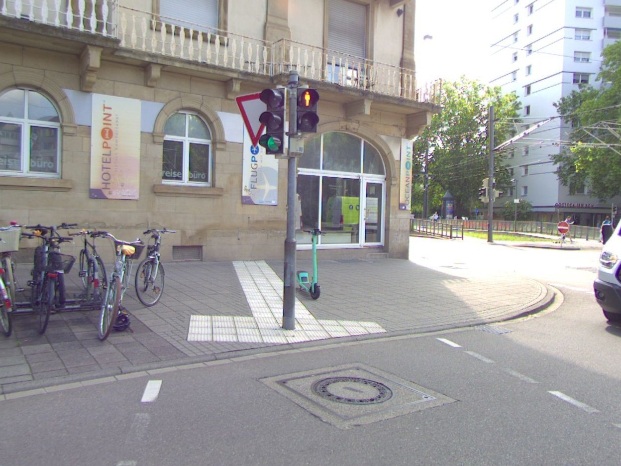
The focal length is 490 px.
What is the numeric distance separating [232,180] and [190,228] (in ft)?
5.32

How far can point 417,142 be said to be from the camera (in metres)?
76.5

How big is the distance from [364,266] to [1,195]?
8.39 meters

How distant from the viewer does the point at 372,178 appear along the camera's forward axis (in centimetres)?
1578

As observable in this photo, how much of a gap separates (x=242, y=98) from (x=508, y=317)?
5368 mm

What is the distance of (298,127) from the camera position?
6201 mm

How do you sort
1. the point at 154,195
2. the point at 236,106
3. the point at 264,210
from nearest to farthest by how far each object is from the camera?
the point at 236,106
the point at 154,195
the point at 264,210

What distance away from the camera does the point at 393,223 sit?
16.2 m

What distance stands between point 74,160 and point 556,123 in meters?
68.9

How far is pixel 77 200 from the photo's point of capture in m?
10.1

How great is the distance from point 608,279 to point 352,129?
332 inches

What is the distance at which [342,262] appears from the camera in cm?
1307

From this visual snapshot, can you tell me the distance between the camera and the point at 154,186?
1112cm

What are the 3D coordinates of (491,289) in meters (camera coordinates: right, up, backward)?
(3.55, -1.07, -10.24)

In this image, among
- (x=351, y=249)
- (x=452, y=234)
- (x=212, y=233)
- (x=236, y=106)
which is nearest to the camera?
(x=236, y=106)

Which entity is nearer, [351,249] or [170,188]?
[170,188]

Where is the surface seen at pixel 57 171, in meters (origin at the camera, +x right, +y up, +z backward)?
(-5.36, 1.26, -9.85)

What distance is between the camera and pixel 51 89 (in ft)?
31.8

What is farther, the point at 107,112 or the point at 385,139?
the point at 385,139

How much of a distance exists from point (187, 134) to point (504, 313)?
7938mm

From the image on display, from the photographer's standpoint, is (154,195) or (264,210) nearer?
(154,195)

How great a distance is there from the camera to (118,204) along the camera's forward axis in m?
10.7

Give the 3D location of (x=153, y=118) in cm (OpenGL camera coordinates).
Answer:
(-366, 255, -1101)
